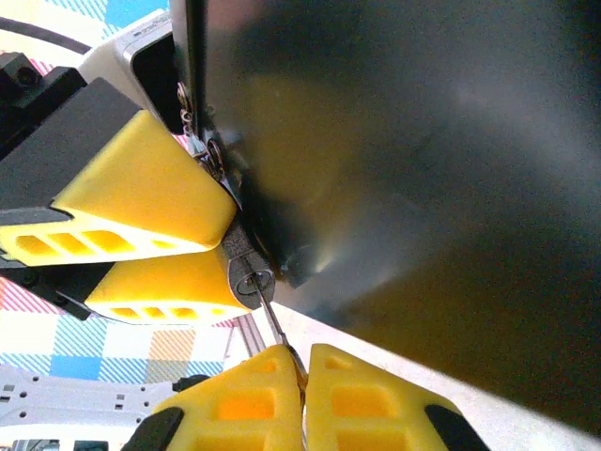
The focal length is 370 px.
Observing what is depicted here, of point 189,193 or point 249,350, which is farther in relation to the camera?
point 249,350

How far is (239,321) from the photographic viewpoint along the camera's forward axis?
2.507ft

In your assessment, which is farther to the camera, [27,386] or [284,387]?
[27,386]

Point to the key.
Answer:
(274, 324)

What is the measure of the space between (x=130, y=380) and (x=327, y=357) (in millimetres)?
829

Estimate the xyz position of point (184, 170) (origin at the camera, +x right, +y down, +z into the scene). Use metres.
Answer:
(-0.030, -0.015, 0.099)

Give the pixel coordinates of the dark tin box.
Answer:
(423, 141)

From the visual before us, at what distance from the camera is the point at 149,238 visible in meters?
0.093

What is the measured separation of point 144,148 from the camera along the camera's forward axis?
0.310 feet

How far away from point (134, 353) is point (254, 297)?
0.764 metres

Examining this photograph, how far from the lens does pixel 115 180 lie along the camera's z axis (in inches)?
3.53

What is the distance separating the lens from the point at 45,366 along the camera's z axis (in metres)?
0.709

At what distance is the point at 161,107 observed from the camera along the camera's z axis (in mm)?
159

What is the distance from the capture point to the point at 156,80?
0.153 meters

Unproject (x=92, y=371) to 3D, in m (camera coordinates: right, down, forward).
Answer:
(-0.412, 0.293, 0.741)

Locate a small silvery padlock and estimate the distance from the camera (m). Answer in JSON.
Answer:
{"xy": [242, 268], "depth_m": 0.104}

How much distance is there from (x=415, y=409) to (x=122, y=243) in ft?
0.254

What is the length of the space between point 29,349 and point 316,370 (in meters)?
0.825

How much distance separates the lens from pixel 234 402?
0.070 m

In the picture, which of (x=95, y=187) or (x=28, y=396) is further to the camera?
(x=28, y=396)
